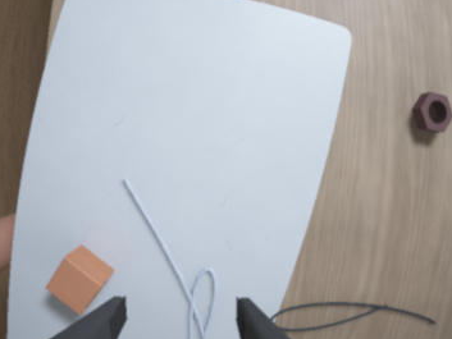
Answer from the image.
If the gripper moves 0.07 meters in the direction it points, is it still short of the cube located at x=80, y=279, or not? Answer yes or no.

yes

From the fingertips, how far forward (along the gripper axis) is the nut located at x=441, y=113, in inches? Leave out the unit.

5.8

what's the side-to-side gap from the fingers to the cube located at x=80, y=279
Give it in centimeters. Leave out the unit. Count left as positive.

10.5

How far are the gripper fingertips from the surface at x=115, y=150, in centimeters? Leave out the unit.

21.4

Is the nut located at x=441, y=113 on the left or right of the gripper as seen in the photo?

right

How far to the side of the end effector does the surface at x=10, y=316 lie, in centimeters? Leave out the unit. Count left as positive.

22.7

